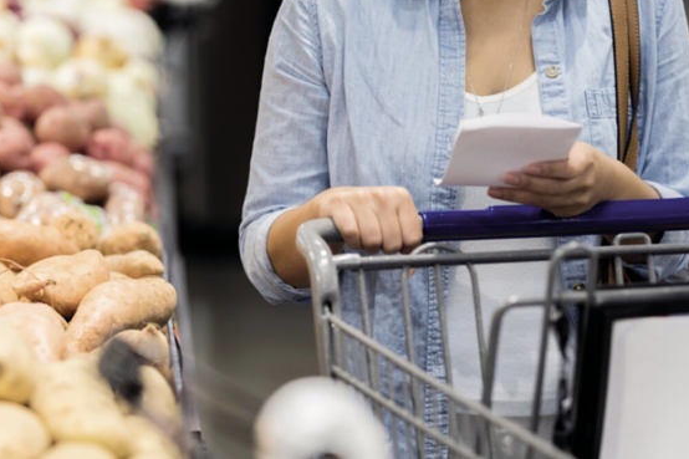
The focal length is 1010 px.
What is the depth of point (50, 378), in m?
0.765
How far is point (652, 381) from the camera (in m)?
0.654
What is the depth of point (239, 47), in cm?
200.5
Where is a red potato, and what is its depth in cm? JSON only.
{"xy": [62, 127], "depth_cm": 140.0}
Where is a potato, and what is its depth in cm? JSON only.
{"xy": [13, 240], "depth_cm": 105.7}
